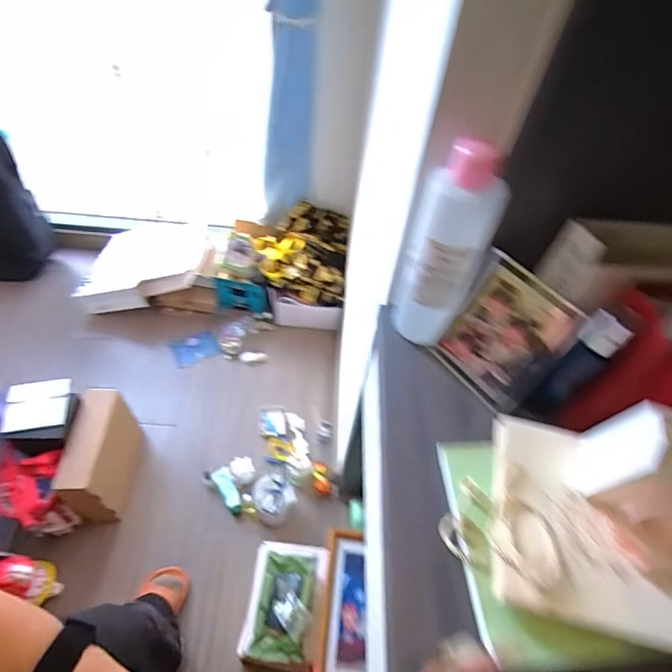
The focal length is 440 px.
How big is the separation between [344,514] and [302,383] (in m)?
0.427

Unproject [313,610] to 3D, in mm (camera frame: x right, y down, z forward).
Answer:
(-45, 552, 883)

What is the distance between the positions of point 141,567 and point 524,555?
1.038 m

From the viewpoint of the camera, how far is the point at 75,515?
105.4 cm

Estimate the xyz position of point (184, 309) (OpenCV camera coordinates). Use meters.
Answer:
(-0.527, -0.093, 1.529)

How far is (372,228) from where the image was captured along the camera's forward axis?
147.3cm

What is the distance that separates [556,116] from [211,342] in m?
1.251

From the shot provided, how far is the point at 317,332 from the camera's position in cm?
155.6

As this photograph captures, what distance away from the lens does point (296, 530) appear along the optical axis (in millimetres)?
1175

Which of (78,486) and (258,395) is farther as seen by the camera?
(258,395)

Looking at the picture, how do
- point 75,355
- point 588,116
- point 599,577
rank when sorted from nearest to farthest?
point 599,577 < point 588,116 < point 75,355

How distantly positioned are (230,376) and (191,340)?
189 millimetres

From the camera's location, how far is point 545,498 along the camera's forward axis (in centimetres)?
45.9

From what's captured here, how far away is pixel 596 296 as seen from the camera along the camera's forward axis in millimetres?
462

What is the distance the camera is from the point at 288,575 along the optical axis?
0.905 metres

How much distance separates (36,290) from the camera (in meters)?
1.510

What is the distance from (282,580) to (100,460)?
63.9 cm

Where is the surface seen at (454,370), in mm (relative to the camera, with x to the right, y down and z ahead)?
(162, 46, 596)

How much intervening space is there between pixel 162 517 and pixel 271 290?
744mm

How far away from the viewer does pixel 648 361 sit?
42.9 centimetres

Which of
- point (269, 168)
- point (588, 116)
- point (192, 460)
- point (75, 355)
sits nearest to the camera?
point (588, 116)

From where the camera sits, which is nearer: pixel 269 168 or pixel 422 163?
pixel 422 163

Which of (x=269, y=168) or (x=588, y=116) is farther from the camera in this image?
(x=269, y=168)
